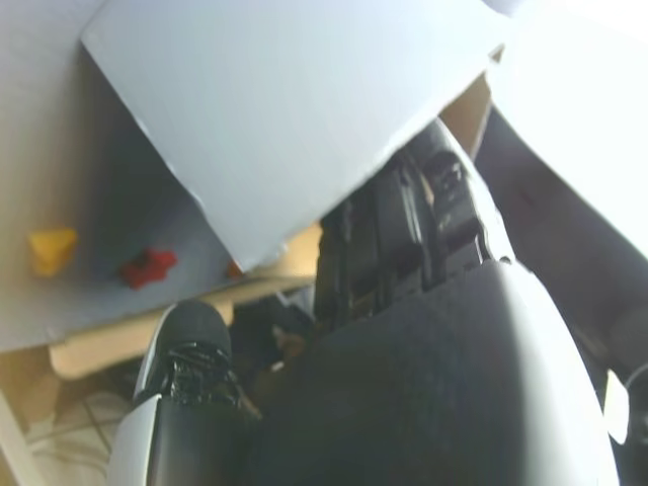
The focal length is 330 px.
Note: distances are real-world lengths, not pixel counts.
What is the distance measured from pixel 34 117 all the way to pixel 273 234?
0.589ft

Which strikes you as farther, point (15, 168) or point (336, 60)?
point (15, 168)

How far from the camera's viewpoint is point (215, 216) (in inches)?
5.86

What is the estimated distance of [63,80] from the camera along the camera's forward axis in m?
0.19

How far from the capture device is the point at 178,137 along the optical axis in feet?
0.51

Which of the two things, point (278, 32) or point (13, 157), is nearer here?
point (278, 32)

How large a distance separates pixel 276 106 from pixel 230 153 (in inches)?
1.14

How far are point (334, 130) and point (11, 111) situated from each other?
0.635 feet

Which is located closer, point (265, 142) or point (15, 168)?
point (265, 142)

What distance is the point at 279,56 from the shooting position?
5.67 inches

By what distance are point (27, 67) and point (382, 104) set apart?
0.19 metres

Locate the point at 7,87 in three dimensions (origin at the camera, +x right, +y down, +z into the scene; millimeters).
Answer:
(-182, -92, 172)

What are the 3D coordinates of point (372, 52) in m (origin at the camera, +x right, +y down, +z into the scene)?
(0.010, -0.084, 0.134)

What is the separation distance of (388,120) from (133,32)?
0.466ft

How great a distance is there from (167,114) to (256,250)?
0.264 ft

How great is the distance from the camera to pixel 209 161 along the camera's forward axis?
0.493ft

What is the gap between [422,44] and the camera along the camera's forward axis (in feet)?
0.43

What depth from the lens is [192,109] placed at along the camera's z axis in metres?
0.15

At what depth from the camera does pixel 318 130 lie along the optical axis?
5.44 inches

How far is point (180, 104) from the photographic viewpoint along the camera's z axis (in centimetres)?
15.5

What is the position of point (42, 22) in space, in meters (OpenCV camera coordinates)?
(-0.153, -0.119, 0.161)
